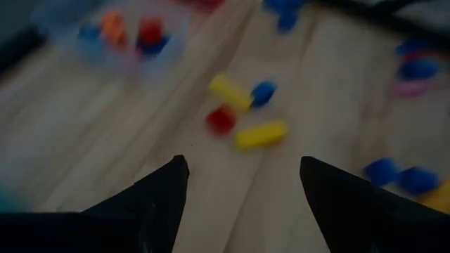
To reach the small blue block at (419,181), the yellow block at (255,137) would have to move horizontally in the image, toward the right.
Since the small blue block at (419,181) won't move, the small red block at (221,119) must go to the right in the image to meet it.
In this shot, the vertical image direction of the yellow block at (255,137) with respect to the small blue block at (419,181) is up.
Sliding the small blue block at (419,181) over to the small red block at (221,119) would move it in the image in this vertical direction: up.
